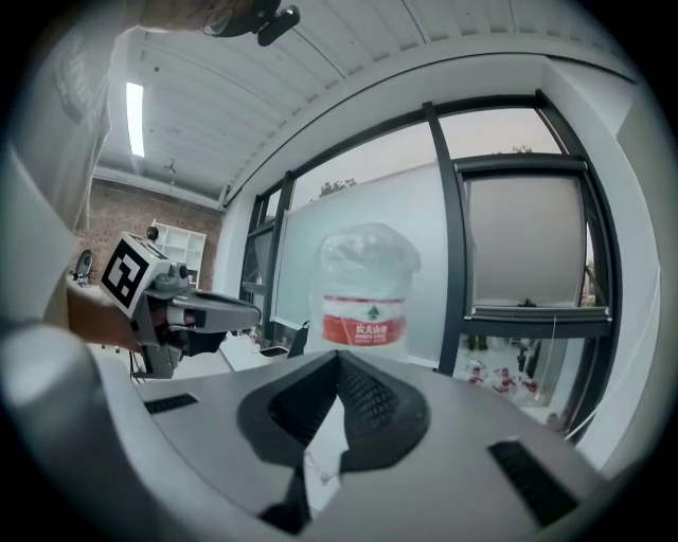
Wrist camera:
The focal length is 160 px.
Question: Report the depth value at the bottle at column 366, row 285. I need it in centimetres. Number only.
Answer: 31.1

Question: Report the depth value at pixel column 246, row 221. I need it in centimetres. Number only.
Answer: 229.1

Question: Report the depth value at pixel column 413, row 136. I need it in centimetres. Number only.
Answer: 94.8

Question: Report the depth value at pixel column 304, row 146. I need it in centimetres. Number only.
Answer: 145.1

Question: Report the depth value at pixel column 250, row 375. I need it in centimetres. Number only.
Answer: 6.7

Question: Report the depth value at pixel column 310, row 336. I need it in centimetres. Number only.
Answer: 38.6

